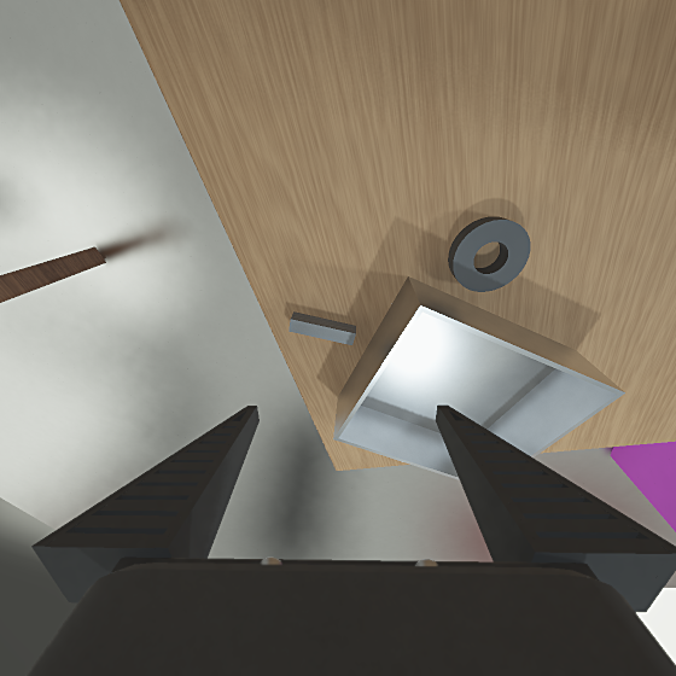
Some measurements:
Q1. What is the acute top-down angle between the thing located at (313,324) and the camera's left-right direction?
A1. Roughly 12°.

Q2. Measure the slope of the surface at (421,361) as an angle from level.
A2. Roughly 0°.

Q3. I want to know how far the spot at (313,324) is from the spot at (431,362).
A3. Roughly 0.165m.

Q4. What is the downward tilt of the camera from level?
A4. Roughly 57°.

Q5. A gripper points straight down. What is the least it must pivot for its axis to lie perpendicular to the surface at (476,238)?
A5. Roughly 1°.

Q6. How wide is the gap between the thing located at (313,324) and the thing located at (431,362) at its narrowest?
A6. Roughly 0.023m.

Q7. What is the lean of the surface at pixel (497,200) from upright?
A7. Roughly 90°.

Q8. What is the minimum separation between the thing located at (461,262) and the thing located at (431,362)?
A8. Roughly 0.018m.

